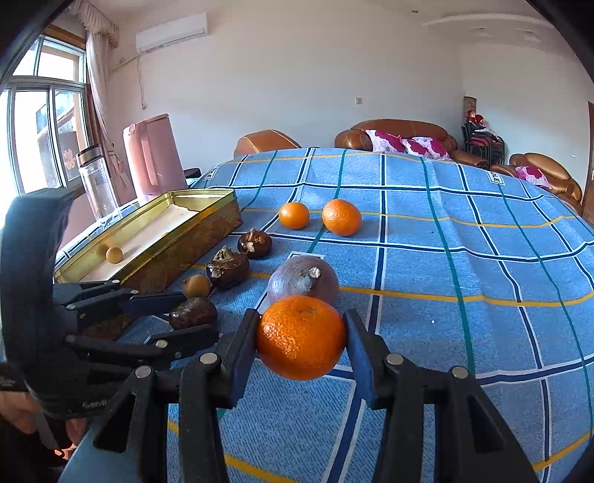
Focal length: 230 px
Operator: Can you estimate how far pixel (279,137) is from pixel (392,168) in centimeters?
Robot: 120.7
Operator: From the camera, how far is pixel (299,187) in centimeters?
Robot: 39.6
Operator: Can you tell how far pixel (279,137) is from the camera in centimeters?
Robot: 134.7
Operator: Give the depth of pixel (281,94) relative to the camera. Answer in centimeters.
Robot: 207.0
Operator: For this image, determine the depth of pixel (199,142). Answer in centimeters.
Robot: 208.2
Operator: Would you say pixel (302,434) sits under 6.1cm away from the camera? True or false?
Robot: False.
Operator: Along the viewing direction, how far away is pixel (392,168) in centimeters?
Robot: 35.3
